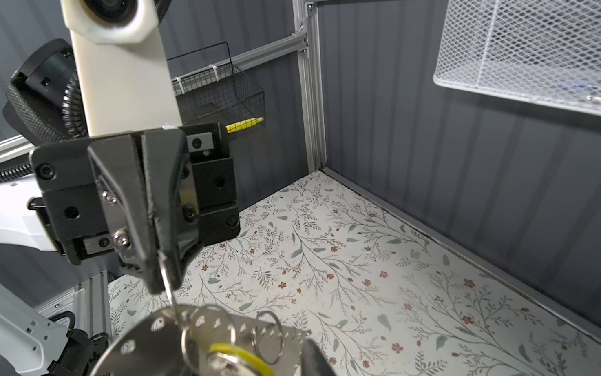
<question>How far does the camera sit from point (414, 174)? Reply in plain English.</question>
<answer>The picture puts point (414, 174) at a depth of 0.703 meters.</answer>
<question>Not the pixel distance, the real one: how far is point (412, 267) from point (424, 282)? Reply in plain English.</question>
<answer>Point (412, 267) and point (424, 282) are 0.037 meters apart.</answer>
<question>What depth does the camera see point (367, 39) at? Reply in plain English.</question>
<answer>Point (367, 39) sits 0.649 meters from the camera.</answer>
<question>So how far away from us is point (409, 57) in this picture? Reply in plain English.</question>
<answer>The depth of point (409, 57) is 0.591 meters.</answer>
<question>Camera-to-point (424, 282) range? Reply in plain English.</question>
<answer>The distance between the camera and point (424, 282) comes out to 0.585 meters.</answer>
<question>In terms of distance to the camera, which is greater: point (334, 111) or point (412, 267)? Reply in plain English.</question>
<answer>Between point (334, 111) and point (412, 267), the greater distance from the camera belongs to point (334, 111).</answer>
<question>What's the spatial distance between point (545, 176) and point (334, 111)? Reply in plain English.</question>
<answer>The real-world distance between point (545, 176) and point (334, 111) is approximately 0.483 meters.</answer>
